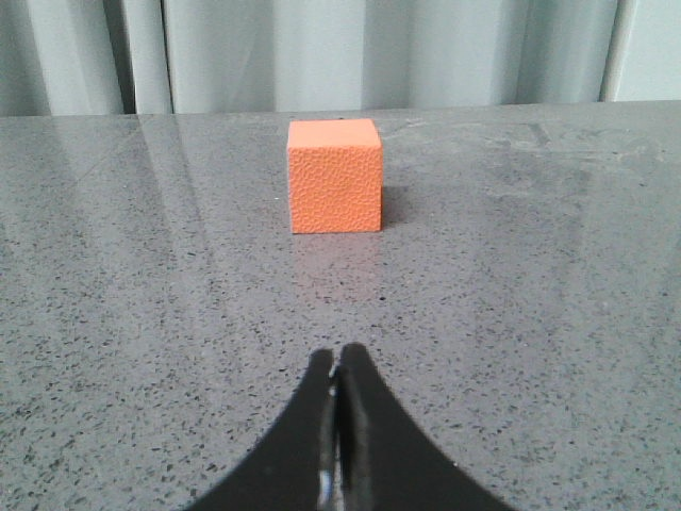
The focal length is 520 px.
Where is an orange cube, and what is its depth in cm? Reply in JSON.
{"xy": [335, 177], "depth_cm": 33.0}
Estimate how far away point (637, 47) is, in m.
0.614
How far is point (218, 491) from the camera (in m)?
0.065
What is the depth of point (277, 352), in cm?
24.1
